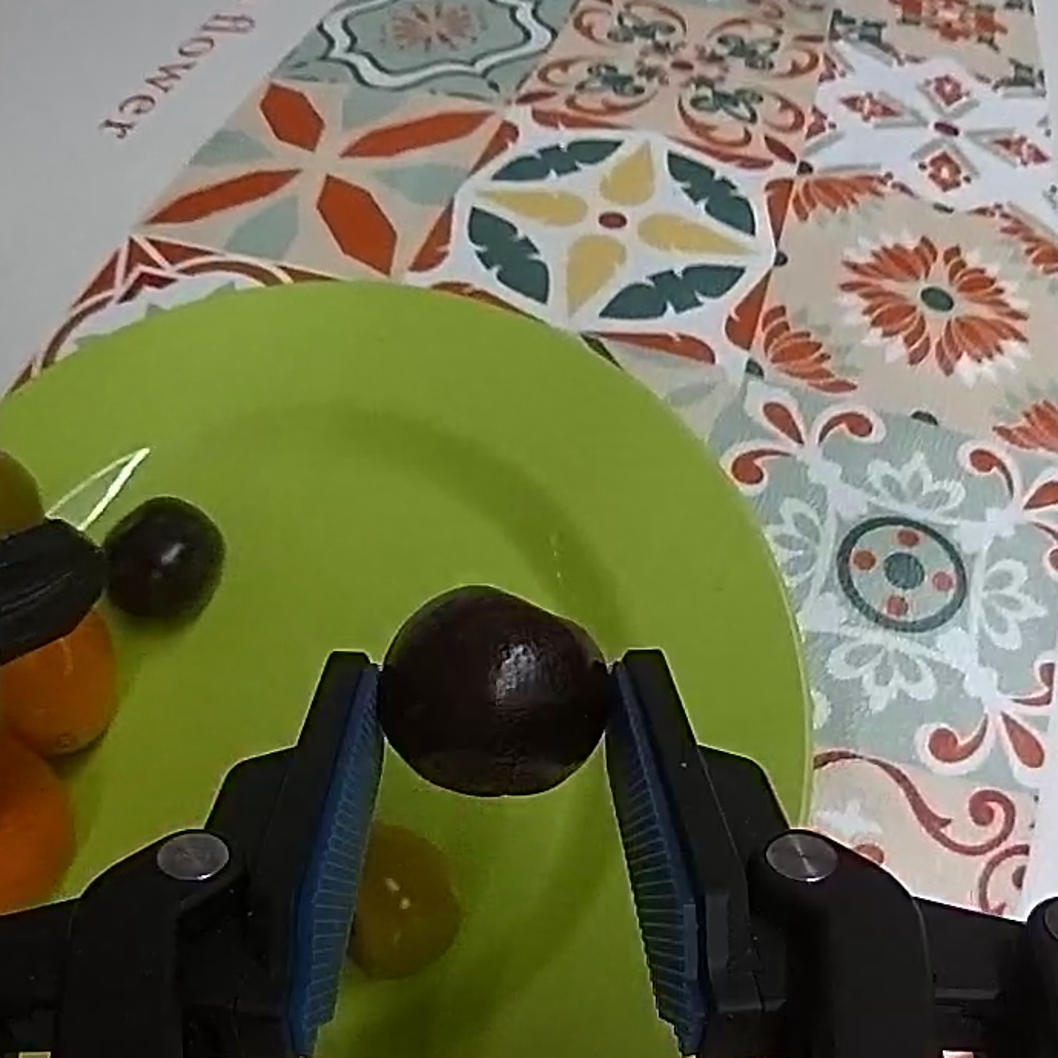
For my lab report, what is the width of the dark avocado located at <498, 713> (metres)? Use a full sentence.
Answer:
The real width of the dark avocado located at <498, 713> is roughly 0.030 metres.
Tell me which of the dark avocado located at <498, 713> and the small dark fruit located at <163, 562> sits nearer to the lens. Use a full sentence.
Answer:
Of the dark avocado located at <498, 713> and the small dark fruit located at <163, 562>, the lower depth value goes to the dark avocado.
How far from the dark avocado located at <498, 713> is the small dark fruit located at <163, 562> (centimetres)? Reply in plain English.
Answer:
Straight-line distance, the small dark fruit located at <163, 562> to the dark avocado located at <498, 713>: 10.7 centimetres.
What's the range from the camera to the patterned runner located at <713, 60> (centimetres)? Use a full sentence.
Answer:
In this image, the depth of the patterned runner located at <713, 60> is roughly 32.9 centimetres.
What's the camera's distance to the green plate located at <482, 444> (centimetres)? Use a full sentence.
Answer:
Seen from the camera, the green plate located at <482, 444> lies at a depth of 21.7 centimetres.
